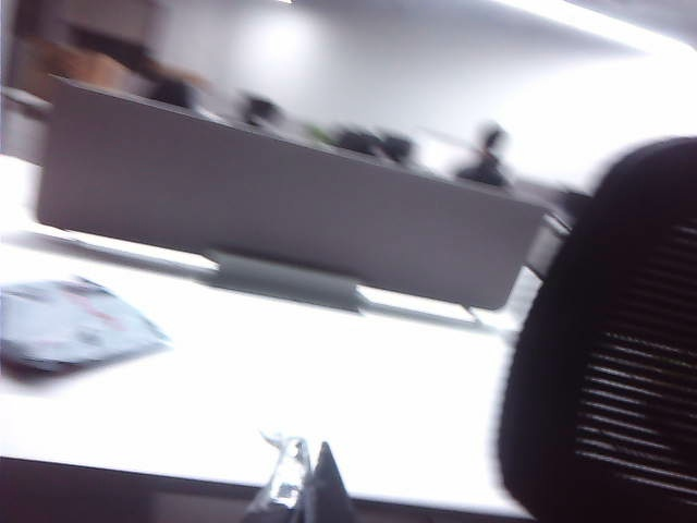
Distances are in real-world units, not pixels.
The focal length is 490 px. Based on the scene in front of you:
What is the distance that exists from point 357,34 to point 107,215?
3978mm

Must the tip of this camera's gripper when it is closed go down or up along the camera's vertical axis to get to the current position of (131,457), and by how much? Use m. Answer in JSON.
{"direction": "down", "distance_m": 0.180}

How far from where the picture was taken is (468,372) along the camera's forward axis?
1001mm

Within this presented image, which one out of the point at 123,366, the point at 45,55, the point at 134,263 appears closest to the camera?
the point at 123,366

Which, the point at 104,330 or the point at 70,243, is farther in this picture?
the point at 70,243

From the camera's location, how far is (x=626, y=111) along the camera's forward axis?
457.1 cm

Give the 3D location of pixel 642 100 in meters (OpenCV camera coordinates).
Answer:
(2.597, -1.481, 4.542)

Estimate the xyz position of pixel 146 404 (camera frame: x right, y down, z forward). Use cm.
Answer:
(-27.5, 18.5, 64.7)

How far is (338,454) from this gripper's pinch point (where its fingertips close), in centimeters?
59.6

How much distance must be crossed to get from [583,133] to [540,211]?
3938 millimetres

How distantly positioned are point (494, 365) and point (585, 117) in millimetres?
4268

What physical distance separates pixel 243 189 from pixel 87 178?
13.16 inches

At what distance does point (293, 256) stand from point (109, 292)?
17.47 inches

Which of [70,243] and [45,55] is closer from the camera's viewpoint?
[70,243]

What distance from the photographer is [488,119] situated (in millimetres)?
4621

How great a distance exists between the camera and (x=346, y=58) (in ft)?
15.02

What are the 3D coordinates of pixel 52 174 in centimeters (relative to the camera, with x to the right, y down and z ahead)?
(-66.5, -19.2, 108.4)

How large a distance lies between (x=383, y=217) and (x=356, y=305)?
22.4 centimetres

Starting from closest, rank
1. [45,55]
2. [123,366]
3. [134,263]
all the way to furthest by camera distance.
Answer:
[123,366], [134,263], [45,55]

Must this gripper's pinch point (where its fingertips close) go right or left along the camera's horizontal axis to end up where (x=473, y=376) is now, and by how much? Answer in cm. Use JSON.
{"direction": "right", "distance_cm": 23.8}

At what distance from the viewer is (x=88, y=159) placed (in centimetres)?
108.0

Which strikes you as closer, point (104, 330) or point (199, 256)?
point (104, 330)

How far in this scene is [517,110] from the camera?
4594 millimetres

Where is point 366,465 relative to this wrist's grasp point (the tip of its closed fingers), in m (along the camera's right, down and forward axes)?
(0.021, 0.225, 0.548)

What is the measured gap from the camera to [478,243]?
123.6cm

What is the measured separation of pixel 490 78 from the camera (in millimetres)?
4542

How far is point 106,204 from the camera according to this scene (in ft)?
3.66
